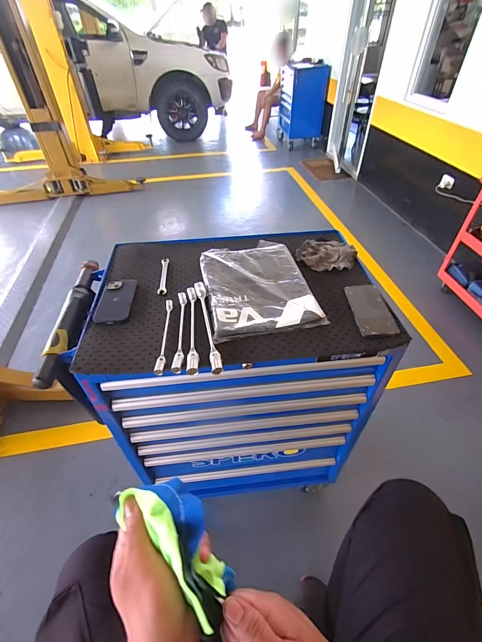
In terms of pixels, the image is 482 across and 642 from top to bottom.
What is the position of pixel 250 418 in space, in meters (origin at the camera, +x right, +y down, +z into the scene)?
(0.027, 0.285, 0.916)

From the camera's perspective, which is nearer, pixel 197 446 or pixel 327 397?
pixel 327 397

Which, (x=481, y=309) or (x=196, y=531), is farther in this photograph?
(x=481, y=309)

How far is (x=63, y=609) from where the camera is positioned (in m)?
0.424

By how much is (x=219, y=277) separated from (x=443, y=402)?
155.1 centimetres

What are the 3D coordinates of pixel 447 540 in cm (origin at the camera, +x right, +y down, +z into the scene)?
(31.2, 33.2, 47.3)

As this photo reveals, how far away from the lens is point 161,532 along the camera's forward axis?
0.276 m

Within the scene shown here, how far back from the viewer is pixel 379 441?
5.895 feet

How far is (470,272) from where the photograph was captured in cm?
204.1

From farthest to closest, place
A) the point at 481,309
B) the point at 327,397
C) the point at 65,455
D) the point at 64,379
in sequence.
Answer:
1. the point at 481,309
2. the point at 65,455
3. the point at 327,397
4. the point at 64,379

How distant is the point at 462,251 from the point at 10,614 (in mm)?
2883

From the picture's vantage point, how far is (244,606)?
27.3 cm

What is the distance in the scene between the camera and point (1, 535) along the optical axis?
48.22 inches

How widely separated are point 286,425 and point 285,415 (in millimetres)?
53

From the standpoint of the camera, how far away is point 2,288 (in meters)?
2.299

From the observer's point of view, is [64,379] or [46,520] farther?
[46,520]

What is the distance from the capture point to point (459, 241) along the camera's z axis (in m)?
2.081

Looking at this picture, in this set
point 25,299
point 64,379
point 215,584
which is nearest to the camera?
point 215,584

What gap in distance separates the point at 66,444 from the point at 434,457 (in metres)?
1.820

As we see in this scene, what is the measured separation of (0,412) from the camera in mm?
1603

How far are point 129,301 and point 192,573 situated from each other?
1.931ft

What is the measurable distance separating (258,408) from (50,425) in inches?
49.04

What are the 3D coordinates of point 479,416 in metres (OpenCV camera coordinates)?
(1.171, 0.468, 1.539)
